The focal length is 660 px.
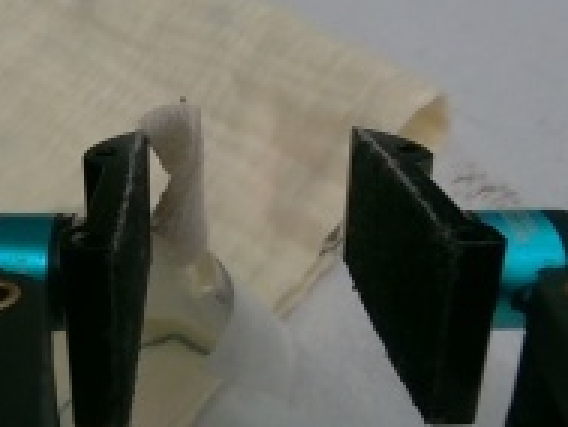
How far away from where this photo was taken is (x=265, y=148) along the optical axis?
20.1cm

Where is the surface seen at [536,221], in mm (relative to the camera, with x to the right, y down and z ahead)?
(29, 1, 81)

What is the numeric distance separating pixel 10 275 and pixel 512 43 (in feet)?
0.670

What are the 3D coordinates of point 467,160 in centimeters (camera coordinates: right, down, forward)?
(5.2, -1.6, 19.9)

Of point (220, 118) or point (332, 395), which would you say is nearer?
point (332, 395)

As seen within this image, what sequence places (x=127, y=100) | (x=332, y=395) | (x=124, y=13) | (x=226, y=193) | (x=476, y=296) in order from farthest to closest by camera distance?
(x=124, y=13), (x=127, y=100), (x=226, y=193), (x=332, y=395), (x=476, y=296)

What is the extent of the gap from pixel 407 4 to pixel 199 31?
79 mm

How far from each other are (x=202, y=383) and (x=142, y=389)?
1.4cm

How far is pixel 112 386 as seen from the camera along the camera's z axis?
0.074 meters

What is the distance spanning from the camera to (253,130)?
8.10 inches

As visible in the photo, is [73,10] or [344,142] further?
[73,10]

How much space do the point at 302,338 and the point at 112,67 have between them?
0.120 meters

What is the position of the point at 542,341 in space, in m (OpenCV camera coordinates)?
(0.026, 0.013, 0.072)

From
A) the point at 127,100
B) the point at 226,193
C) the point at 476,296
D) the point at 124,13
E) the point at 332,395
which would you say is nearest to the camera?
the point at 476,296

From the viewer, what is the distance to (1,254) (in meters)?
0.073

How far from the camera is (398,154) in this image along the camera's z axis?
0.287 ft

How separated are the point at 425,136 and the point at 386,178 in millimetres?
122

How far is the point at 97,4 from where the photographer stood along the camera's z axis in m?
0.240

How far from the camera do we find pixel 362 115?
0.652 ft

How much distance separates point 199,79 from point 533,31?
0.116 m

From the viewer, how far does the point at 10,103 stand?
21.3 centimetres

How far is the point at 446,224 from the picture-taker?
2.94 inches
